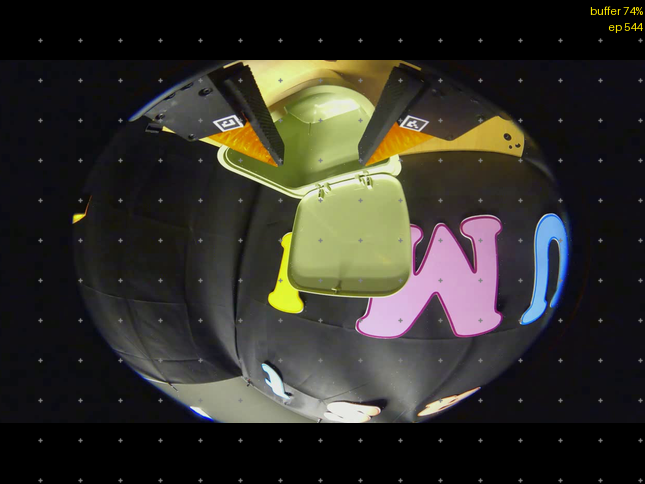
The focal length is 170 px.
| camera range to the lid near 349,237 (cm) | 23 |
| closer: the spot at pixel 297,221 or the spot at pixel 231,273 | spot at pixel 297,221 |
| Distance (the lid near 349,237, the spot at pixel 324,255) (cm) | 5 |
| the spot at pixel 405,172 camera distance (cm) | 39 |
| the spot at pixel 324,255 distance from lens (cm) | 25 |
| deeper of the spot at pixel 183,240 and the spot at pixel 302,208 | spot at pixel 183,240 |
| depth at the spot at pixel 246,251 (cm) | 70 |
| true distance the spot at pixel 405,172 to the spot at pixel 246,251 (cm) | 71 |
